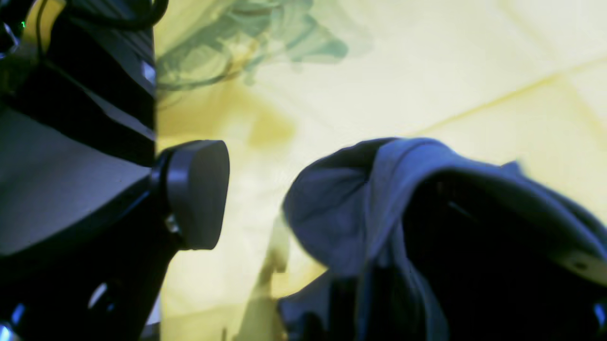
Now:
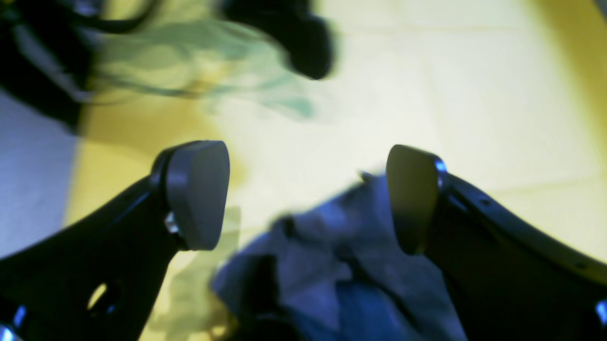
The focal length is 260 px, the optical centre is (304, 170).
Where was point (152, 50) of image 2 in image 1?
[193, 53]
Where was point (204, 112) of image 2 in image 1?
[243, 86]
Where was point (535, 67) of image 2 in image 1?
out of view
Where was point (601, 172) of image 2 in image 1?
out of view
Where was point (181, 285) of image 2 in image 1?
[254, 241]
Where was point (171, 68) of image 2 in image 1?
[210, 61]
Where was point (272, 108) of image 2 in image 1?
[303, 61]
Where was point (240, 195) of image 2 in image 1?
[291, 147]
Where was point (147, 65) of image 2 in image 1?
[191, 66]
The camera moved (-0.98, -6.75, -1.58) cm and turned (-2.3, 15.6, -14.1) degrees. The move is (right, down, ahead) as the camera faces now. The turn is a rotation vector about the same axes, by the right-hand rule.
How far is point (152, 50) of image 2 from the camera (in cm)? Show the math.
Same point in image 1: (193, 53)
Lens distortion: small
Corrected for the turn = (193, 53) rotated by (2.3, -15.6, 14.1) degrees = (135, -18)
Disparity in y = -18 - 50 = -68 px
Pixels from centre = -18 - 170 = -188 px
Depth = (focal length * move down - pixels from centre * move ahead) / disparity = (260 * (-6.75) - (-188) * (-1.58)) / (-68) = (-1755 - 297.04) / (-68) = -2052.04 / (-68) = 30.2 cm
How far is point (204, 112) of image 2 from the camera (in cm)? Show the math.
Same point in image 1: (243, 86)
Lens distortion: small
Corrected for the turn = (243, 86) rotated by (2.3, -15.6, 14.1) degrees = (188, 42)
Disparity in y = 42 - 112 = -70 px
Pixels from centre = 42 - 170 = -128 px
Depth = (focal length * move down - pixels from centre * move ahead) / disparity = (260 * (-6.75) - (-128) * (-1.58)) / (-70) = (-1755 - 202.24) / (-70) = -1957.24 / (-70) = 28.0 cm
